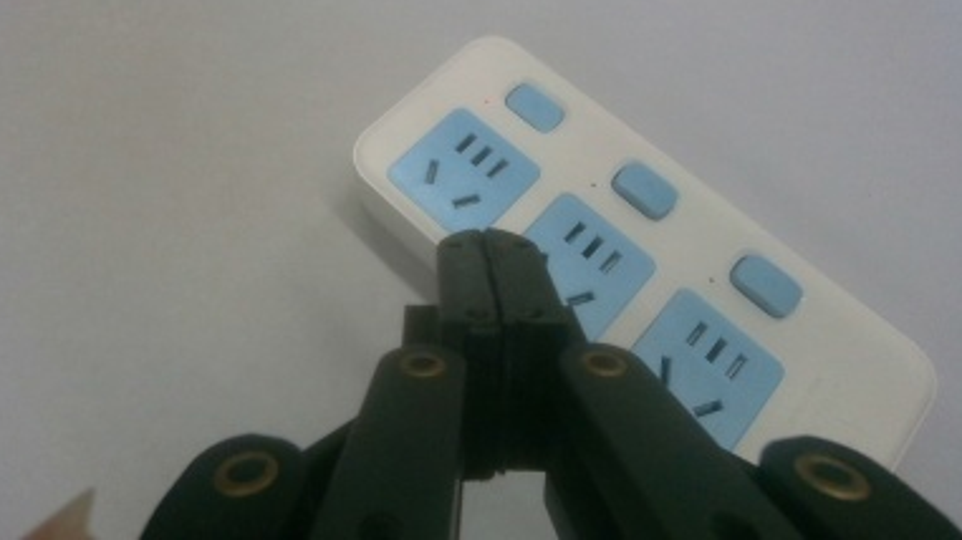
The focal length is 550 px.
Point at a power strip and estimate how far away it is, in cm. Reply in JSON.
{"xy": [496, 152], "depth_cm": 16.5}
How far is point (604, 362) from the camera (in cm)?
7.4
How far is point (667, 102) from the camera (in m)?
0.21
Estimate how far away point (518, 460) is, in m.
0.08
